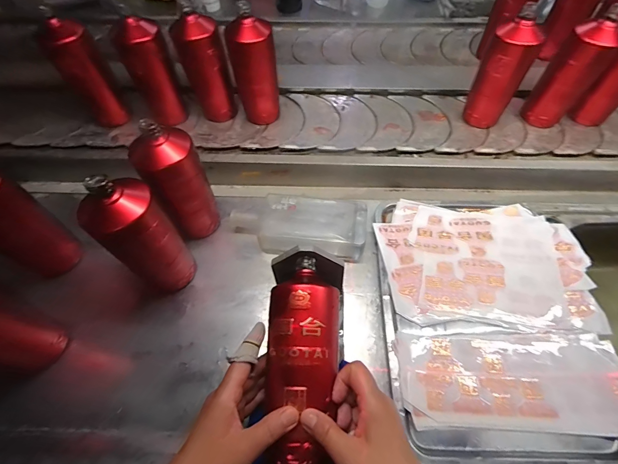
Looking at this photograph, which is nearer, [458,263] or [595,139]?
[458,263]

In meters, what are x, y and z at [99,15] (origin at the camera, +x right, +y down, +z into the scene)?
(-0.621, -0.643, 0.959)

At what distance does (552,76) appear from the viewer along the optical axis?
577 millimetres

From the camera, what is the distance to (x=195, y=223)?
503 mm

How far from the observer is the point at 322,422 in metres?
0.30

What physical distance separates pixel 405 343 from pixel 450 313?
0.09 m

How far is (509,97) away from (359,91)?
0.30 meters

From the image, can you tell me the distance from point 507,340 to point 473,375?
7.4cm

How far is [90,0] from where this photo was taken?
92.8 cm

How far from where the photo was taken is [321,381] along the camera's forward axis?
32.5 cm

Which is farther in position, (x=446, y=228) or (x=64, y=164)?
(x=64, y=164)

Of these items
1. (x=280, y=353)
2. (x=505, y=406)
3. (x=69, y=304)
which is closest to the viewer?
(x=280, y=353)

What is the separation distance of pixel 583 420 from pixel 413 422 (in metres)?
0.21

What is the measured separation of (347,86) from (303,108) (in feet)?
0.42

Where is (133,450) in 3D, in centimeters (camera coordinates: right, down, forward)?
(-20.4, 25.5, 38.9)

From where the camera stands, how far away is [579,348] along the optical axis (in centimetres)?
42.2

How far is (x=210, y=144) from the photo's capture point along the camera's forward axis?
2.083ft

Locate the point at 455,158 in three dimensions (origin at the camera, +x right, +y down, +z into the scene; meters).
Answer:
(0.279, -0.140, 0.598)

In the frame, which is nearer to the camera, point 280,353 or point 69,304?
point 280,353

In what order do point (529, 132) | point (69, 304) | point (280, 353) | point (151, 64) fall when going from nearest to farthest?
point (280, 353) → point (69, 304) → point (151, 64) → point (529, 132)

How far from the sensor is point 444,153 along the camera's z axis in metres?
0.61

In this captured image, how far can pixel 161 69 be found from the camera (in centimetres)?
58.6

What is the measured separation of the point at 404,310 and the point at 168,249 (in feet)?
1.11
